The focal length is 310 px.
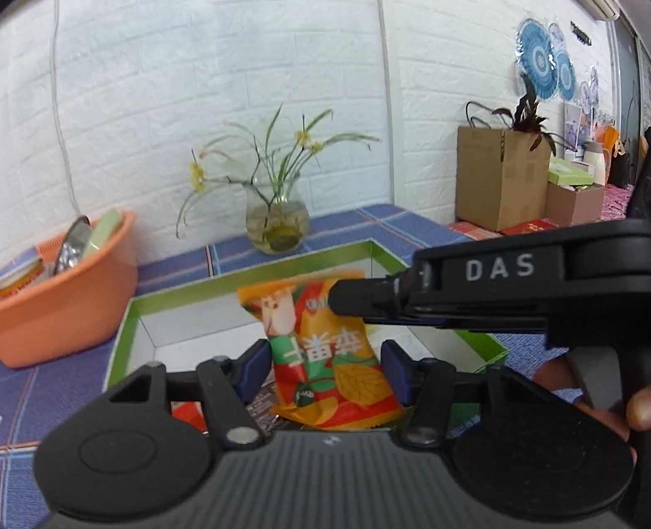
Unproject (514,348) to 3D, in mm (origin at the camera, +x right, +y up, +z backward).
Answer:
(188, -83, -257)

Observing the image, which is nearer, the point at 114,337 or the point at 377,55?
the point at 114,337

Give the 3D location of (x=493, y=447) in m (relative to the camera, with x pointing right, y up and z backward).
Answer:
(0.035, -0.038, -0.049)

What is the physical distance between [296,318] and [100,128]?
533mm

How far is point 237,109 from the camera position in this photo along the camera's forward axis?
0.488 metres

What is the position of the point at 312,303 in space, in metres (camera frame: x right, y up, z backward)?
(-0.006, -0.018, -0.142)

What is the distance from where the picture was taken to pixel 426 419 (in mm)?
64

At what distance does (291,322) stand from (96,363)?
1.042 feet

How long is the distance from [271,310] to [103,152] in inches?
20.10

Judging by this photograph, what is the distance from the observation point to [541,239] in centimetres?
5.9

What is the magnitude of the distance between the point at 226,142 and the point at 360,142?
0.275 metres

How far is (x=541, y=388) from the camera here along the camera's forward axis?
70 mm

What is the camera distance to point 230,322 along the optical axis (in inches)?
12.75

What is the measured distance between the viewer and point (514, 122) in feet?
1.961

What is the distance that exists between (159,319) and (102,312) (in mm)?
97

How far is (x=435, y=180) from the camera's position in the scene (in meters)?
0.721

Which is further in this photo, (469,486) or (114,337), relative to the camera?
(114,337)

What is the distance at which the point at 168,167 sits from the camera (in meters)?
0.481

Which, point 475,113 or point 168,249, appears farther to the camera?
point 475,113

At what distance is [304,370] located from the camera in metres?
0.133

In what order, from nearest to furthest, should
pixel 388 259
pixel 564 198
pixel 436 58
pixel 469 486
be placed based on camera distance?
pixel 469 486 → pixel 388 259 → pixel 436 58 → pixel 564 198

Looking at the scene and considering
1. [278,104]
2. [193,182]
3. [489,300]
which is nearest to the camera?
[489,300]

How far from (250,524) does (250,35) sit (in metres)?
0.619
